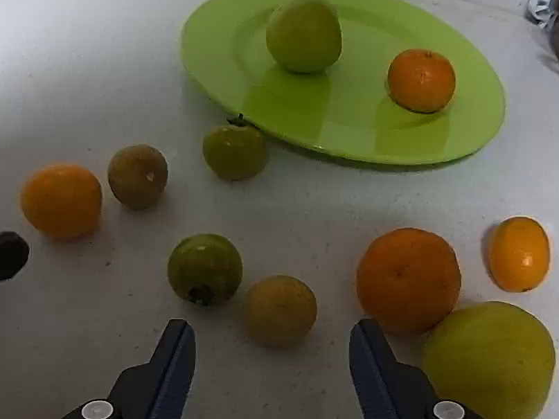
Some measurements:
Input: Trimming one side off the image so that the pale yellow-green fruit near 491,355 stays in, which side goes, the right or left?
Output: left
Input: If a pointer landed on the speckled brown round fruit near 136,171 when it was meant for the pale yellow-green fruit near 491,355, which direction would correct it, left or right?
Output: right
